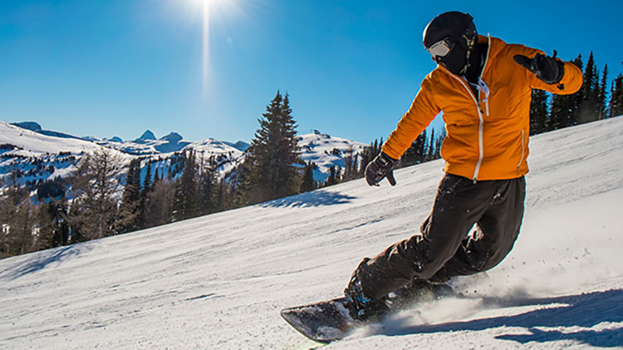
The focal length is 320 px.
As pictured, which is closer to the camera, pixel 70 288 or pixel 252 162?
pixel 70 288

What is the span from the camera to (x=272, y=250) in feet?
16.5

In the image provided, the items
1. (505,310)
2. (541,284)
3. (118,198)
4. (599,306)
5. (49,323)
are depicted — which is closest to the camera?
(599,306)

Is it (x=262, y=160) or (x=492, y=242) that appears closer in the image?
(x=492, y=242)

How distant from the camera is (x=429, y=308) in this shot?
2.11 m

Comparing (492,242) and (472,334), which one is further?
(492,242)

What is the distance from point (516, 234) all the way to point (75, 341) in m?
3.59

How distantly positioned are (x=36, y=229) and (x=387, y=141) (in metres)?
53.6

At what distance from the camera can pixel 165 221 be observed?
43.8 metres

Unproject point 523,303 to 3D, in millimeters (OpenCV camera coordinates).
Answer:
(1206, 732, 1827)

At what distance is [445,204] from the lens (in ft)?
6.43

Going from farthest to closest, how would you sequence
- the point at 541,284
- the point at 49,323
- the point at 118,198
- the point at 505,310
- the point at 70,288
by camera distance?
the point at 118,198 > the point at 70,288 > the point at 49,323 > the point at 541,284 > the point at 505,310

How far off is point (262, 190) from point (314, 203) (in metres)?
14.7

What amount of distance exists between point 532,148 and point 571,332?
1114cm

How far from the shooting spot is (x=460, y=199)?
6.30ft

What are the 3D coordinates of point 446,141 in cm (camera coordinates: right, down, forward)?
(89, -22, 213)

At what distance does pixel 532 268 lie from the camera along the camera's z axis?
2.43 metres

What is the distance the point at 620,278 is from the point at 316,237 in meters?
3.90

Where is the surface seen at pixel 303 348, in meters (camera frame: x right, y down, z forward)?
(-0.05, 1.01, 1.87)

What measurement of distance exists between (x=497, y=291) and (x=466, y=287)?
0.23 meters

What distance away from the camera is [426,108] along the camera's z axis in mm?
2215

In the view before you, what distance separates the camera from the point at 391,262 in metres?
2.05

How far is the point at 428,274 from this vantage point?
197 cm
